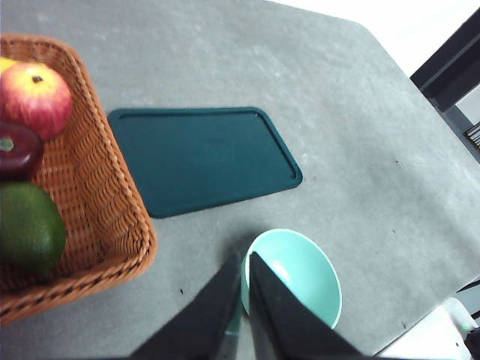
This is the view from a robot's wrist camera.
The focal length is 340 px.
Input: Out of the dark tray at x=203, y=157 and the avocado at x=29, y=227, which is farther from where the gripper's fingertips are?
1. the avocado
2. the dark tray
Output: 2
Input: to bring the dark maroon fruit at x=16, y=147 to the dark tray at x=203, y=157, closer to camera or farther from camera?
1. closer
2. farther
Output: 2
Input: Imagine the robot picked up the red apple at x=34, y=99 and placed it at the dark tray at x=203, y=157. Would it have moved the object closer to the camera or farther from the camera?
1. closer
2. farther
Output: 2
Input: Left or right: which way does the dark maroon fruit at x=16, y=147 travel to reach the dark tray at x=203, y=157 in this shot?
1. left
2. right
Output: 2
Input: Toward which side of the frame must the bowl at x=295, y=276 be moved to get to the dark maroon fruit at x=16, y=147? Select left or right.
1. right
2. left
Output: 2
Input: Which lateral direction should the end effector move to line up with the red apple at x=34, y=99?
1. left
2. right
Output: 1
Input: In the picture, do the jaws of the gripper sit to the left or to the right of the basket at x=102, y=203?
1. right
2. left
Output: 1
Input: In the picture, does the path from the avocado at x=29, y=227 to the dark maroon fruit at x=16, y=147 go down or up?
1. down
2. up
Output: 2
